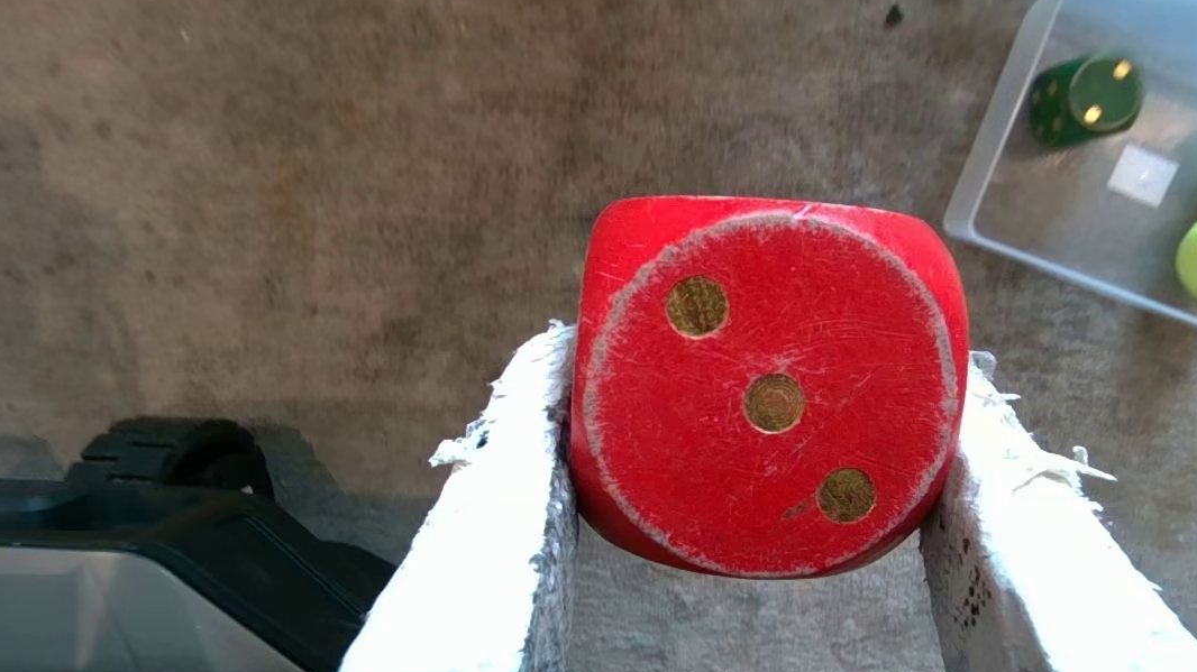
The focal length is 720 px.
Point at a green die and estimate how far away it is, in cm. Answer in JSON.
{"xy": [1085, 95], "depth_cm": 43.5}
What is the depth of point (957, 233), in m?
0.480
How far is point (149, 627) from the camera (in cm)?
28.9
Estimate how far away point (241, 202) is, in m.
0.503
